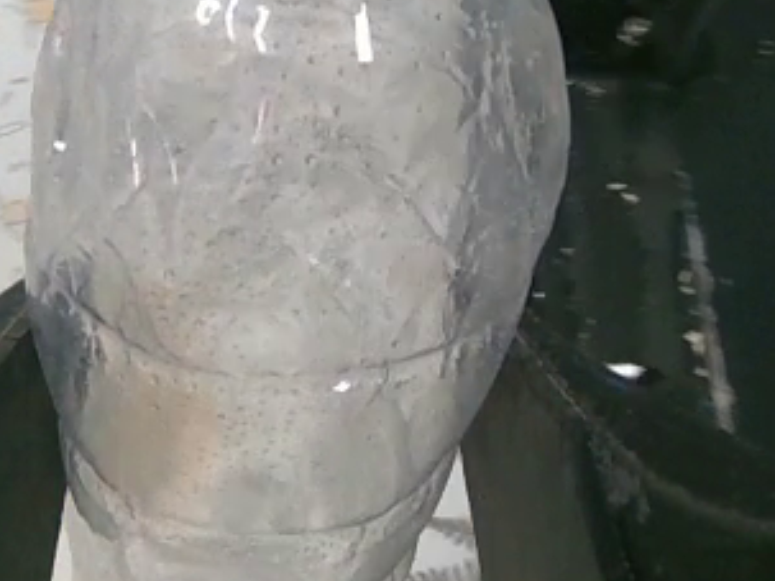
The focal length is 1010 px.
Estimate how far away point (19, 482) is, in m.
0.110
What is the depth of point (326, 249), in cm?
9.4
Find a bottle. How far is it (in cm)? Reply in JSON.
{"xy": [287, 270], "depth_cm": 9.4}
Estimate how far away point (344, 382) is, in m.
0.100
